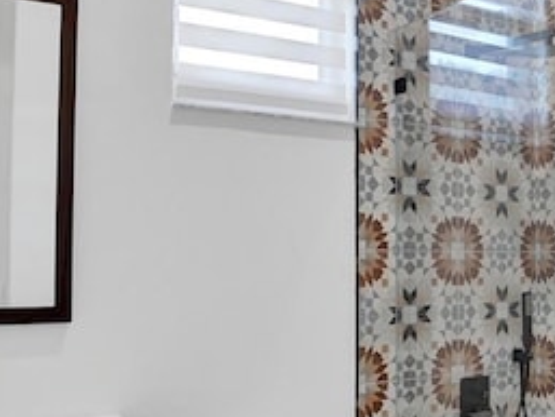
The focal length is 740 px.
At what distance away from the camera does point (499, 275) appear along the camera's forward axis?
230 cm

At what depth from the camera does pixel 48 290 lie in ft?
6.38

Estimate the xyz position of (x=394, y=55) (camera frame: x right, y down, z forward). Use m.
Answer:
(0.40, -0.51, 2.56)

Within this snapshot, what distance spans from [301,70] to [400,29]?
0.41 m

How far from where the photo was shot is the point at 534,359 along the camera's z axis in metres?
2.29

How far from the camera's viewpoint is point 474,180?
7.71 feet

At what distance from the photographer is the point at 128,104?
211cm

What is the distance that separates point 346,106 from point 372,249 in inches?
18.7

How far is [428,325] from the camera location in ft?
7.87

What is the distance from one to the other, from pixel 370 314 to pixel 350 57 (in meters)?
0.85

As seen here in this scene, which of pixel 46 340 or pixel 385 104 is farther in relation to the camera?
pixel 385 104

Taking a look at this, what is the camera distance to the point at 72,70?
2.03 m

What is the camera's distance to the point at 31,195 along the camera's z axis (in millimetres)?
1954

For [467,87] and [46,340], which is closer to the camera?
[46,340]

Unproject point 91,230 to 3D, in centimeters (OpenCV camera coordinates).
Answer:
(-51, 6, 203)

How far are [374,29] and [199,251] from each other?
979 millimetres

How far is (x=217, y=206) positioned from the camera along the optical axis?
2.21 metres

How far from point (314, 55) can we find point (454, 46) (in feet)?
1.49

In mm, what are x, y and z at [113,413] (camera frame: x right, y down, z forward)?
(-456, 573, 2006)

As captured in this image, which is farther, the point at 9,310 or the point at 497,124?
the point at 497,124

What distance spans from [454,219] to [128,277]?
3.46 ft
